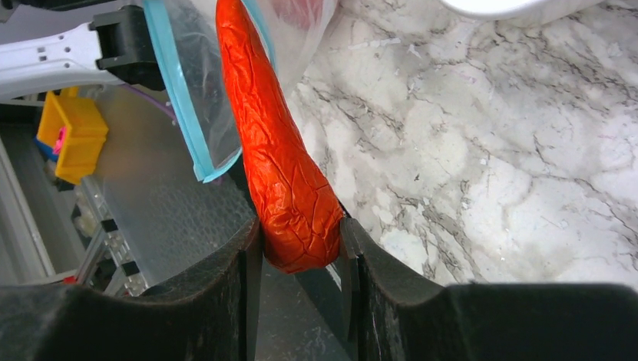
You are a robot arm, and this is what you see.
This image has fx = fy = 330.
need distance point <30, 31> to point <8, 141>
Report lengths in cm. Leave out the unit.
259.4
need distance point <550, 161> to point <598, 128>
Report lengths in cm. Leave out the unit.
4.0
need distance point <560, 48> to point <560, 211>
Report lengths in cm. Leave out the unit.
13.6
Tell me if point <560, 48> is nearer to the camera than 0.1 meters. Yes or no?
No.
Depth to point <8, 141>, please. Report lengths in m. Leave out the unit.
2.280
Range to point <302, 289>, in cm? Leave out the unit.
45.3
